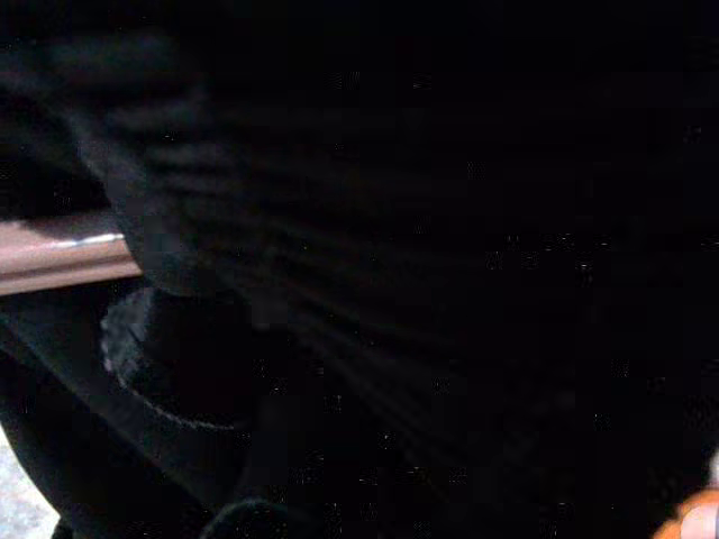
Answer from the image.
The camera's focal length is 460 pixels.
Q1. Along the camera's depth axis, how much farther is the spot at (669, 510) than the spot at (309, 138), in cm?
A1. 2.4 cm behind.

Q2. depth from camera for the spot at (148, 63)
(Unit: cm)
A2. About 7.1 cm from the camera.

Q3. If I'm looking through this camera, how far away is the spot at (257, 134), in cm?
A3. Estimated at 7.0 cm.

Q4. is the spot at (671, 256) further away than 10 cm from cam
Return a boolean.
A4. False

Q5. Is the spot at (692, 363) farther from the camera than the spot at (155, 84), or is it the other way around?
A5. the spot at (155, 84)

